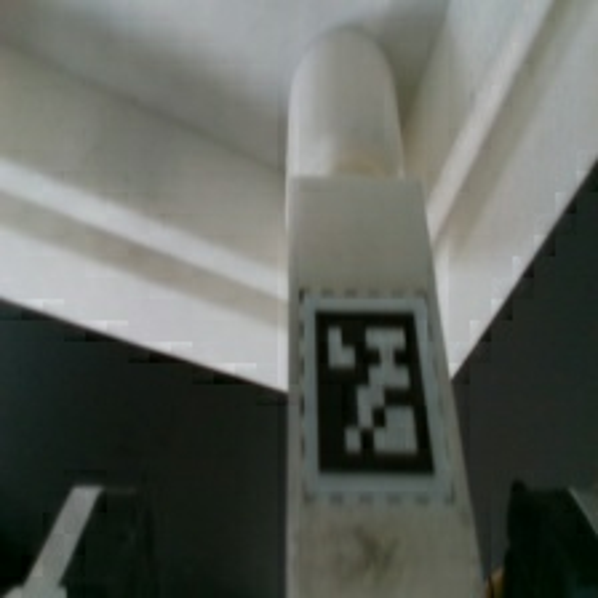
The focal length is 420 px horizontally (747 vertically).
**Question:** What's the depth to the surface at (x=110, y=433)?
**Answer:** About 22.0 cm.

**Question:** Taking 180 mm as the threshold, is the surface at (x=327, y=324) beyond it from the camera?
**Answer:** No.

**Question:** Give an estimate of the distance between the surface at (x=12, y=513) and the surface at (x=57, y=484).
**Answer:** About 4.5 cm.

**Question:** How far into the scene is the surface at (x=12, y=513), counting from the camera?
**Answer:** About 26.3 cm.

